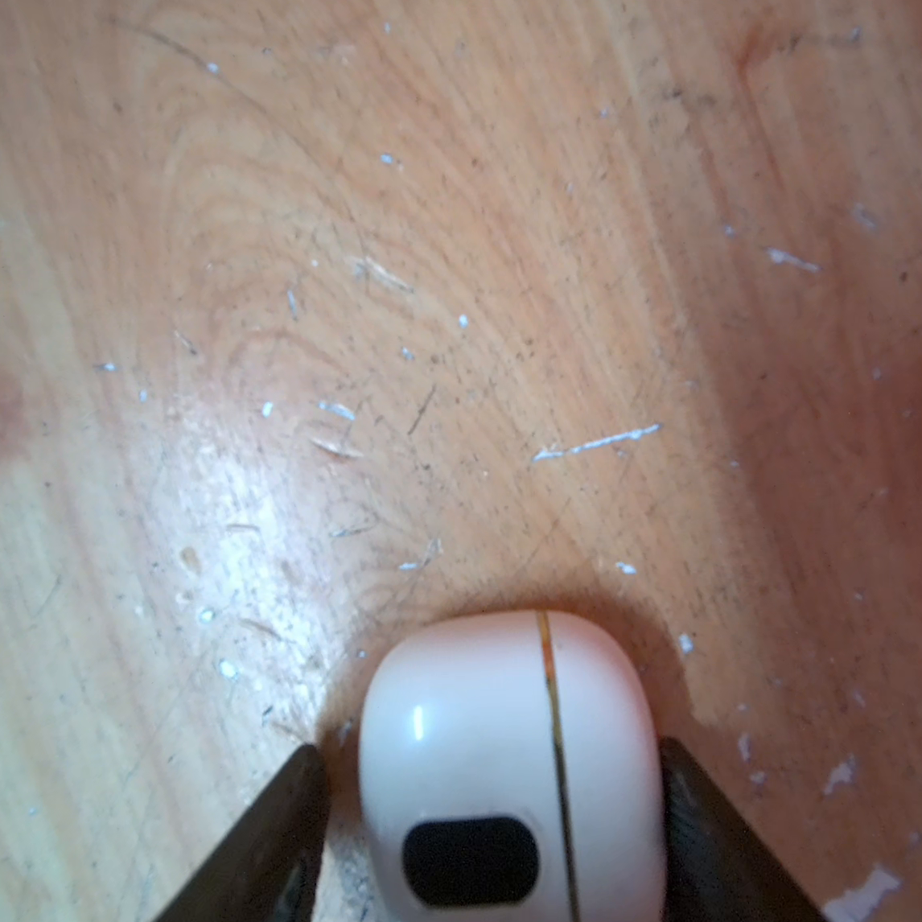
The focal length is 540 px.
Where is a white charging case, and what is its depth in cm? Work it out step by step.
Location: (476, 780)
Edge pixels: (361, 797), (660, 780)
Apparent size = √((660 − 361)² + (797 − 780)²) = 299 px
Physical size ≈ 4.4 cm
Distance = focal length × physical size ÷ apparent size = 540 × 4.4 ÷ 299 = 7.9 cm
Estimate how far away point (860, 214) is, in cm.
9.2
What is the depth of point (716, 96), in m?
0.09
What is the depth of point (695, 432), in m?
0.09
